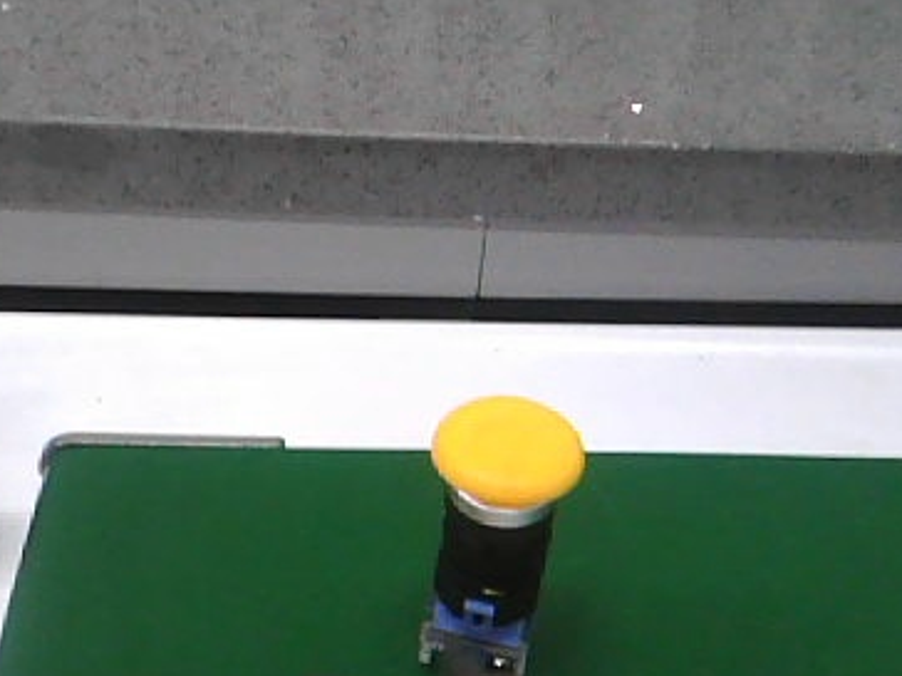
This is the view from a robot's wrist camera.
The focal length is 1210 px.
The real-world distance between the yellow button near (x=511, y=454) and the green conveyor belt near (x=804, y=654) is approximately 12.3 centimeters.
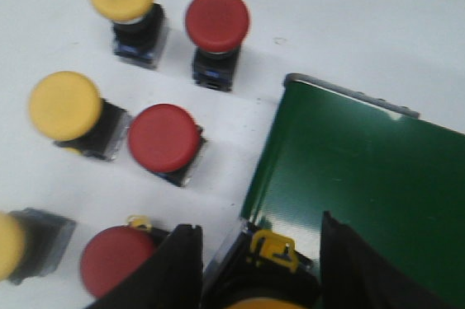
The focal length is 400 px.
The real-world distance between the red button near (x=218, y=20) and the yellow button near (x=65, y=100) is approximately 9.6 centimeters.
